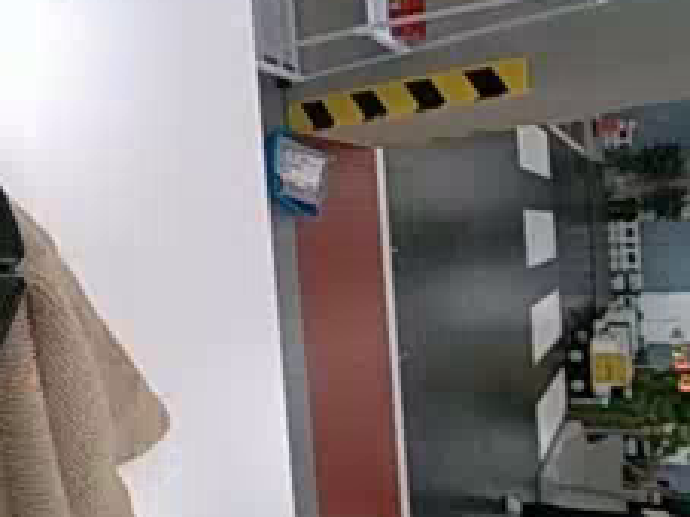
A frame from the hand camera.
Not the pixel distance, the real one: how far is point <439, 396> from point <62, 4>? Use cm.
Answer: 363 cm
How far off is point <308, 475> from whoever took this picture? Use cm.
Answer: 234 cm
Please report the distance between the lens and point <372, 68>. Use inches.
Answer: 85 in
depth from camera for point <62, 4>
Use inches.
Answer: 16 in
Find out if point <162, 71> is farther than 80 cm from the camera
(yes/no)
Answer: No
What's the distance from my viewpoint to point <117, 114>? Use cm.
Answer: 45 cm
